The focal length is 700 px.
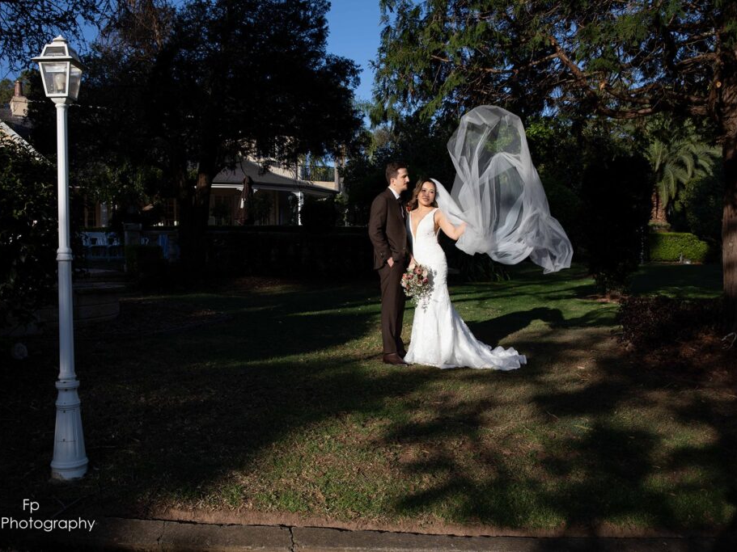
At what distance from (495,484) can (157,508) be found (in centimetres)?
218

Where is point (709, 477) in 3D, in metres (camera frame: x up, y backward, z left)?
(-1.35, -4.79, -2.29)

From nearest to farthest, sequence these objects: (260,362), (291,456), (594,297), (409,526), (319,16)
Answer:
1. (409,526)
2. (291,456)
3. (260,362)
4. (594,297)
5. (319,16)

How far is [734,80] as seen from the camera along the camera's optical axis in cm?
808

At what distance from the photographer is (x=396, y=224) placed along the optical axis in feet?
26.5

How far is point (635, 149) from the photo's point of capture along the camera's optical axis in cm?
1223

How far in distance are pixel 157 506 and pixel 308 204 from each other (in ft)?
53.5

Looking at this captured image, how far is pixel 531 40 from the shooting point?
8.59m

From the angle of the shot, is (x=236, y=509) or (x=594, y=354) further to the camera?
(x=594, y=354)

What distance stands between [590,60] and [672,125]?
132 inches

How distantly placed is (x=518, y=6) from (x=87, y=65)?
11.7 meters

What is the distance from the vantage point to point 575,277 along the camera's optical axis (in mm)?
19412

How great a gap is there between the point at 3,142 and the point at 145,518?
424cm

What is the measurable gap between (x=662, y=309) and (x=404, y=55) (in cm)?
470

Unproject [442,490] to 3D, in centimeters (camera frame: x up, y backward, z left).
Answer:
(-139, -460, -48)

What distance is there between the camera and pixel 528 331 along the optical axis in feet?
33.8

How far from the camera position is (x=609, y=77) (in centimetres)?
932

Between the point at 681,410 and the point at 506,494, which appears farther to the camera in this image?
the point at 681,410

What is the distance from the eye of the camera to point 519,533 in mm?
4109

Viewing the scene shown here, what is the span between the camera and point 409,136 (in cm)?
2734

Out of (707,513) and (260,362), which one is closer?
(707,513)

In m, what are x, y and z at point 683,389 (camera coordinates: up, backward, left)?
(-1.08, -6.75, -2.98)

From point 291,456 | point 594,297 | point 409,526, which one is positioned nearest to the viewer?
point 409,526
